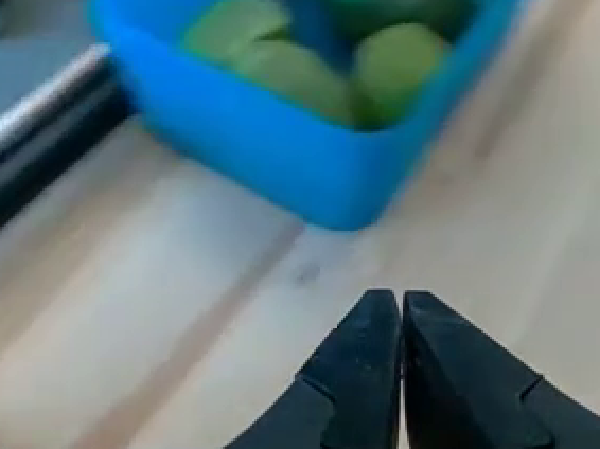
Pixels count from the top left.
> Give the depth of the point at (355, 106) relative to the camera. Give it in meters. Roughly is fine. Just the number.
0.27
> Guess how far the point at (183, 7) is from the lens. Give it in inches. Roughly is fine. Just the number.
11
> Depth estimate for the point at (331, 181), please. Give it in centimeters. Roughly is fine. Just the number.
23
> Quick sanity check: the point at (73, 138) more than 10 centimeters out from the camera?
yep
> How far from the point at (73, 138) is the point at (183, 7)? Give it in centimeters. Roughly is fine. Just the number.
7
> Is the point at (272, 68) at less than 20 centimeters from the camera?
nope
